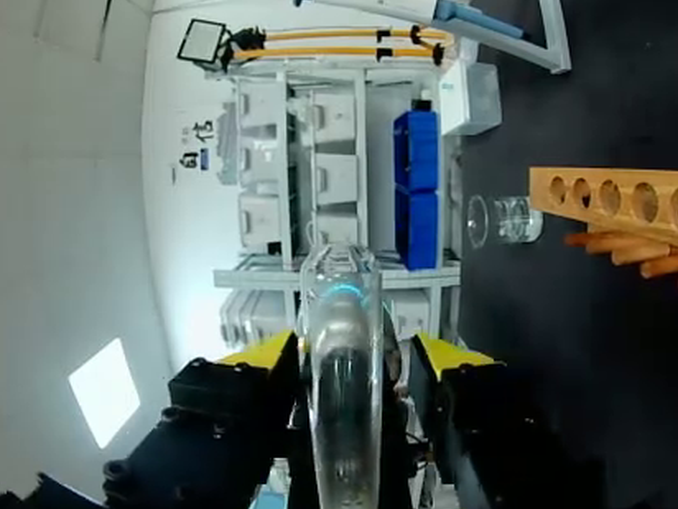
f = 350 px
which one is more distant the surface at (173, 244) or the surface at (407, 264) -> The surface at (173, 244).
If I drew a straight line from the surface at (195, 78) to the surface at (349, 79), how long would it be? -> 1.19 m.
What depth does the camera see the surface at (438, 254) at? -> 1.85 m.
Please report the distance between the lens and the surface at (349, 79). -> 1.98 m.
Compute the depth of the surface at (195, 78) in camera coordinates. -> 2.18 m.
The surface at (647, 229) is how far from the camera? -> 0.12 m.
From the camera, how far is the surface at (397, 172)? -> 2.19 m.
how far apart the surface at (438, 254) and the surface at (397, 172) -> 0.66 m.
